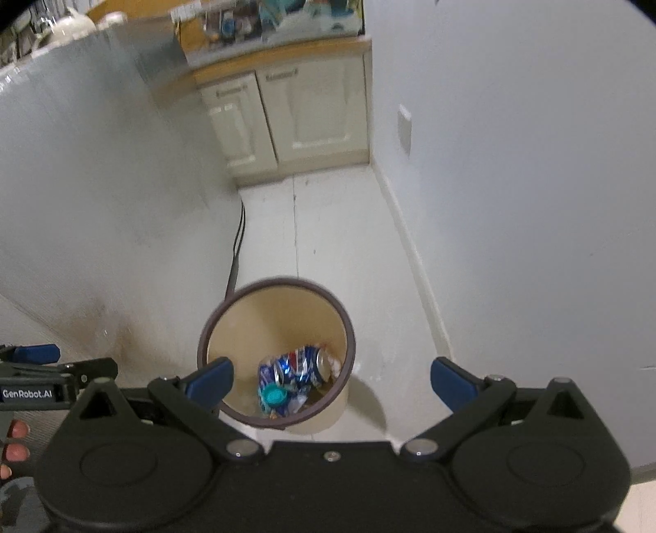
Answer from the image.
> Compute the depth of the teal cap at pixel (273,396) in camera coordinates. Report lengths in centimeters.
Approximately 57.1cm.
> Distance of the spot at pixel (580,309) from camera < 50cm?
Yes
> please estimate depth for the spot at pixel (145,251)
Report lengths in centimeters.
Maybe 45.8cm.
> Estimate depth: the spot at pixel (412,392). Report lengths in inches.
That's 24.8in.
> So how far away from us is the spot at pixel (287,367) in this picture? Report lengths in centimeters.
Close to 56.6cm.
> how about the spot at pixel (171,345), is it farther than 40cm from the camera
Yes
